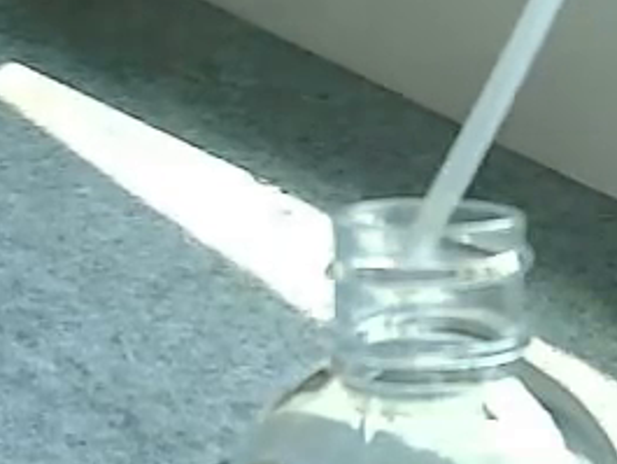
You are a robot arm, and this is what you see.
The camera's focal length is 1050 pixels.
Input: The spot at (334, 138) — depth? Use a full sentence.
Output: Relative to the camera, the spot at (334, 138) sits at a depth of 54.7 cm.
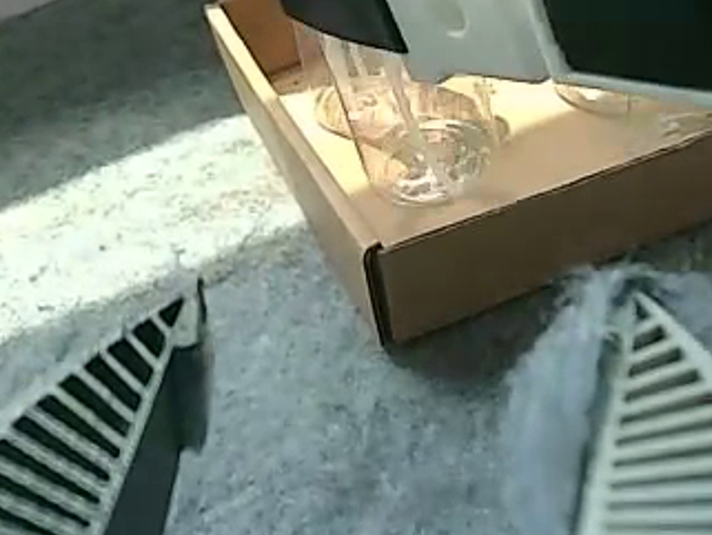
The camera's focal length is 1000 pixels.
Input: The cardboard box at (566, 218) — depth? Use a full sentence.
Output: Relative to the camera, the cardboard box at (566, 218) sits at a depth of 28.6 cm.
